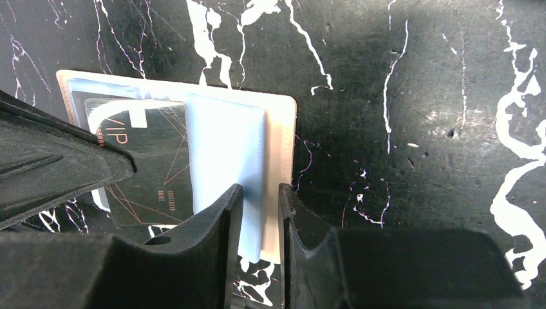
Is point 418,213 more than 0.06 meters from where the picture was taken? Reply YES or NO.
YES.

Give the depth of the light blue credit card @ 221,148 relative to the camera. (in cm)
Approximately 15.2 centimeters.

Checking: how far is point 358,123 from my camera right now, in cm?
Approximately 12.6 centimeters.

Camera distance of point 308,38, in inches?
Approximately 4.7 inches.

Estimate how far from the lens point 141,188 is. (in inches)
Approximately 7.1 inches.

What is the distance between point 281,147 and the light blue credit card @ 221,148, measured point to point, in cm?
Approximately 3.4 centimeters.

